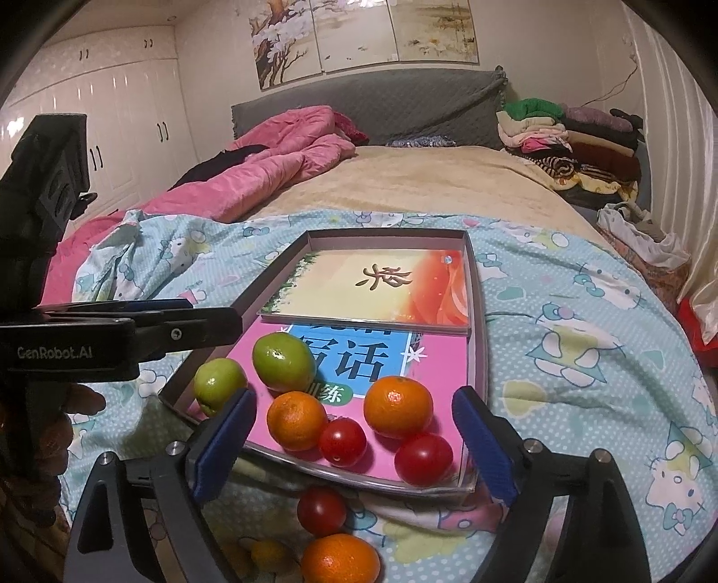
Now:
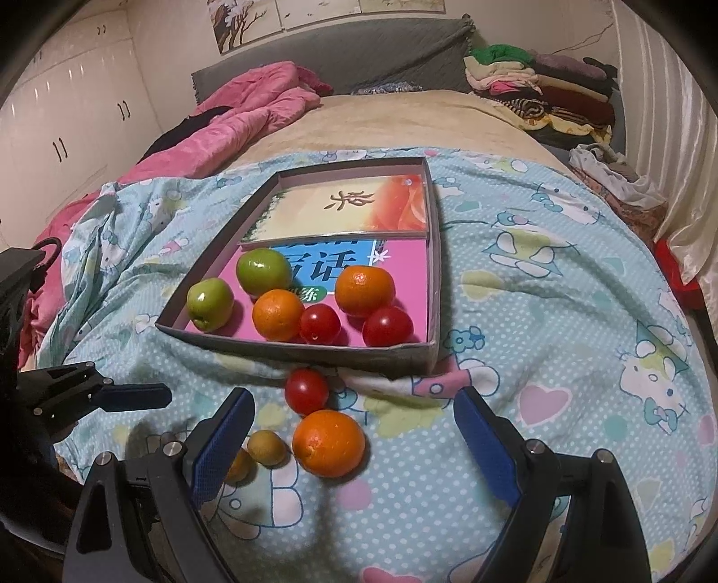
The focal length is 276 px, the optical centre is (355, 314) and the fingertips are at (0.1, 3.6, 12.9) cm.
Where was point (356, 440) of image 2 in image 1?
[371, 569]
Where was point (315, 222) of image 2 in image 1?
[344, 301]
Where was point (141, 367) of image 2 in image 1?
[140, 438]
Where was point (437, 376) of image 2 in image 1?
[468, 509]
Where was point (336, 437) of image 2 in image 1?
[350, 570]
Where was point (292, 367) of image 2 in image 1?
[308, 482]
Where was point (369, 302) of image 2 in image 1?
[403, 426]
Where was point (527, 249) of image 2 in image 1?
[572, 352]
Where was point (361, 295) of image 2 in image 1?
[395, 419]
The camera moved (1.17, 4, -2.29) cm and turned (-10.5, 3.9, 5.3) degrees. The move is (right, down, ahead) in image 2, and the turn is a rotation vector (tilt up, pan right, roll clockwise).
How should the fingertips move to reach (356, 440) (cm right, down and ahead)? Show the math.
Match in image 1: (371, 569)
Lens distortion: too large to triangulate
Depth by eye ≈ 13.8 cm
Right of the camera ≈ 0.0 cm
Down from the camera ≈ 6.8 cm
Offset = (right, down, depth) - fingertips = (0.0, 6.8, 13.8) - (0.1, 3.6, 12.9) = (-0.1, 3.2, 0.9) cm
Between the fingers? no
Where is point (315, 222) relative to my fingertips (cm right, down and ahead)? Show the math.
Match in image 1: (344, 301)
Lens distortion: too large to triangulate
Depth by eye ≈ 28.1 cm
Right of the camera ≈ -4.3 cm
Down from the camera ≈ -9.8 cm
Offset = (right, down, depth) - fingertips = (-4.3, -9.8, 28.1) - (0.1, 3.6, 12.9) = (-4.4, -13.4, 15.2) cm
Between the fingers? no
